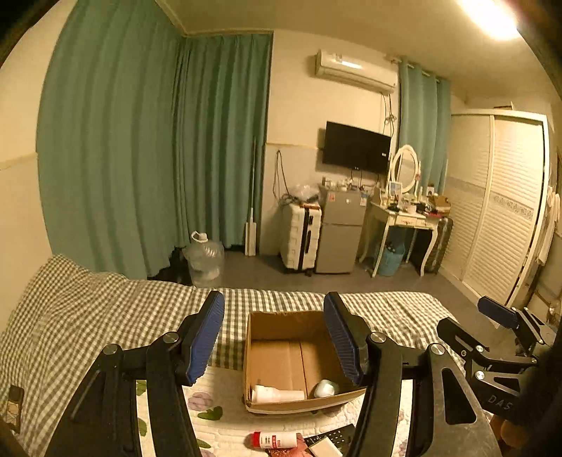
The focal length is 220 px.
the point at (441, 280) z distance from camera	1.91 metres
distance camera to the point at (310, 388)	0.36 metres
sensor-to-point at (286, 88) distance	1.71 metres
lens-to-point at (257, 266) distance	2.13 metres
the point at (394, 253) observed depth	1.90 metres
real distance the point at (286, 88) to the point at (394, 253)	1.93 metres
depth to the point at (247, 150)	1.97 metres
